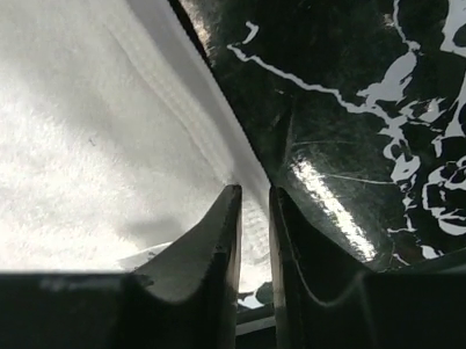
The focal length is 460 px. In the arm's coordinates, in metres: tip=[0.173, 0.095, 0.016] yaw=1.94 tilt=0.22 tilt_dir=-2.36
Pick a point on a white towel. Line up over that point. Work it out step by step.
White towel: pixel (1, 88)
Going straight down, the gripper lands at: (257, 176)
Gap right in the image ≈ -0.077 m
Gap up in the image ≈ 0.035 m
Image right, in the arm's axes = (cos(yaw), sin(yaw)) = (cos(1.94), sin(1.94)) = (-0.361, 0.933)
Image up, in the arm's axes = (-sin(yaw), cos(yaw)) = (-0.933, -0.361)
Move = gap right × image right + gap up × image up = -0.077 × (-0.361, 0.933) + 0.035 × (-0.933, -0.361) = (-0.005, -0.084) m
New position = tip + move = (0.173, 0.095) + (-0.005, -0.084) = (0.168, 0.011) m
Length of the move = √((-0.005)² + (-0.084)²) = 0.084 m
Lined up before moving (within 0.02 m)? 0.084 ≥ 0.02, so no
